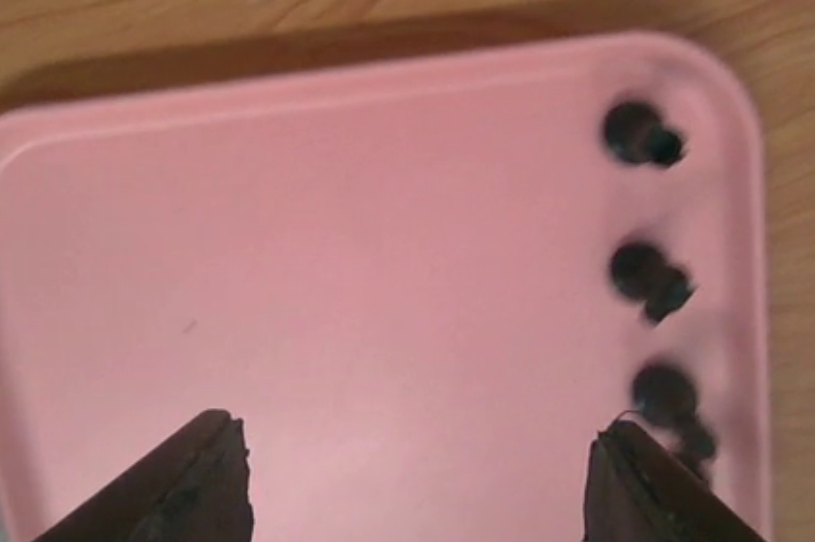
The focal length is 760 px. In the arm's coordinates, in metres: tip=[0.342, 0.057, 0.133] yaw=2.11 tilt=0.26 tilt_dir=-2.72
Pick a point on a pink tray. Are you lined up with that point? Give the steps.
Pink tray: at (351, 260)
Spot straight below the gripper: (413, 233)
Gap right in the picture ~ -0.018 m
Gap up in the picture ~ -0.008 m
Picture right, in the arm's axes = (cos(yaw), sin(yaw)) = (cos(2.11), sin(2.11)) = (-0.513, 0.858)
Picture up, in the arm's axes = (-sin(yaw), cos(yaw)) = (-0.858, -0.513)
Move = gap right * picture right + gap up * picture up = -0.018 * (-0.513, 0.858) + (-0.008) * (-0.858, -0.513) = (0.016, -0.011) m
New position = tip + move = (0.342, 0.057) + (0.016, -0.011) = (0.358, 0.046) m
Length of the move = sqrt(0.016**2 + (-0.011)**2) = 0.019 m
Lined up (within 0.02 m)? 0.019 < 0.02, so yes
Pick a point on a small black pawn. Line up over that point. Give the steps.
Small black pawn: at (635, 134)
Spot straight below the gripper: (413, 233)
Gap right in the picture ~ 0.058 m
Gap up in the picture ~ 0.029 m
Picture right, in the arm's axes = (cos(yaw), sin(yaw)) = (cos(2.11), sin(2.11)) = (-0.513, 0.858)
Picture up, in the arm's axes = (-sin(yaw), cos(yaw)) = (-0.858, -0.513)
Move = gap right * picture right + gap up * picture up = 0.058 * (-0.513, 0.858) + 0.029 * (-0.858, -0.513) = (-0.055, 0.035) m
New position = tip + move = (0.342, 0.057) + (-0.055, 0.035) = (0.287, 0.092) m
Length of the move = sqrt((-0.055)**2 + 0.035**2) = 0.065 m
Lined up before the move (within 0.02 m)? 0.065 >= 0.02, so no
